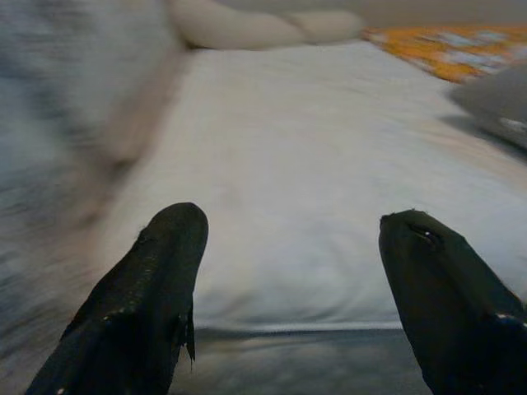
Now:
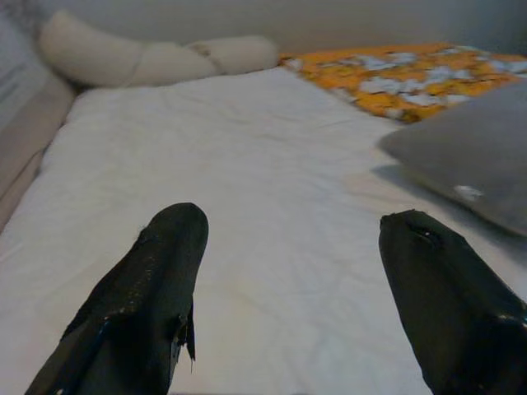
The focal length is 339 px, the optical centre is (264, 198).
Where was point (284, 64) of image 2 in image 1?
[368, 39]
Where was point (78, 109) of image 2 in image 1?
[193, 64]
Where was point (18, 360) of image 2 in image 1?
[186, 191]
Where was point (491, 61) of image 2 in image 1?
out of view
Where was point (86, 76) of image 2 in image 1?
[198, 39]
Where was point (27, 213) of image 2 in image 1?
[172, 123]
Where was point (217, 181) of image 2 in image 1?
[308, 116]
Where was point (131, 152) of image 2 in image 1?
[239, 94]
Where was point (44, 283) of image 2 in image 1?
[193, 159]
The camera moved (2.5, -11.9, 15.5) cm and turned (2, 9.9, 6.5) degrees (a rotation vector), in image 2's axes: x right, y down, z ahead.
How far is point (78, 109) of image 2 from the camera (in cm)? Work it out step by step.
In image 1: (193, 64)
Lens distortion: small
Corrected for the turn = (193, 64) rotated by (-2, -9.9, -6.5) degrees = (115, 83)
Shift in x = 115 − 78 = 37 px
Pixels from centre = 115 − 264 = -149 px
Depth = (focal length × move right − pixels from centre × move ahead) / shift = (339 × 2.5 − (-149) × 15.5) / 37 = (847.5 − (-2309.5)) / 37 = 3157 / 37 = 85.3 cm
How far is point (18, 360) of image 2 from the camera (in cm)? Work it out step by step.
In image 1: (186, 191)
Lens distortion: small
Corrected for the turn = (186, 191) rotated by (-2, -9.9, -6.5) degrees = (122, 216)
Shift in y = 216 − 360 = -144 px
Pixels from centre = 216 − 198 = 18 px
Depth = (focal length × move down − pixels from centre × move ahead) / shift = (339 × (-11.9) − 18 × 15.5) / (-144) = (-4034.1 − 279) / (-144) = -4313.1 / (-144) = 30.0 cm
